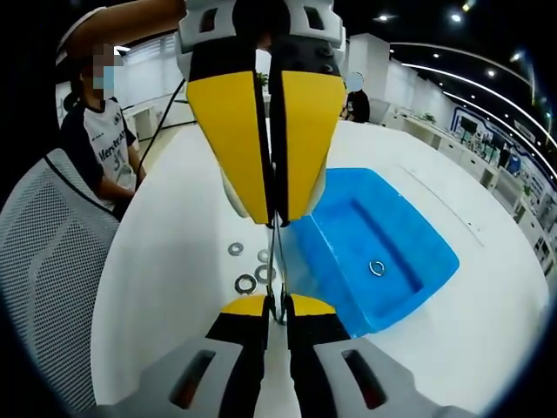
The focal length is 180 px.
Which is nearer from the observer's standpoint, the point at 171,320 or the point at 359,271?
the point at 171,320

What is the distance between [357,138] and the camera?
0.529 meters

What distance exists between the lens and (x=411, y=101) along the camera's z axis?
11.362 feet

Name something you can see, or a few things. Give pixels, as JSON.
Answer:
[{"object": "seated person", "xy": [100, 148]}, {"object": "thin metal tweezers", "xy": [271, 259]}]

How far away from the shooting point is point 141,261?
0.149m

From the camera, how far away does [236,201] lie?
0.053 metres

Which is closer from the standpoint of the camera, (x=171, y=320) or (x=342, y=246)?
(x=171, y=320)

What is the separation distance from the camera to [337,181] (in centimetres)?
21.5

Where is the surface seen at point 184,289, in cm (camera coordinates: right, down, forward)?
(-8.4, 6.7, 13.6)

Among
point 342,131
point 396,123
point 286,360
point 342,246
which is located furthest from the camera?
point 396,123

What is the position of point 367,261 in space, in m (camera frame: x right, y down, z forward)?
(0.088, 0.049, 0.167)

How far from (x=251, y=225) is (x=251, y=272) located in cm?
6.0

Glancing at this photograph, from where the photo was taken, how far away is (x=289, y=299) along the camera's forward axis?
0.328 ft

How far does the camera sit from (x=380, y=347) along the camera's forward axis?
101mm

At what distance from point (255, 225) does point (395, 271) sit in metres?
0.160

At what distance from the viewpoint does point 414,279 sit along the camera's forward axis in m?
0.144

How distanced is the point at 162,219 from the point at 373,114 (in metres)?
2.697

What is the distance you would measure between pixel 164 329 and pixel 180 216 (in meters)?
0.141
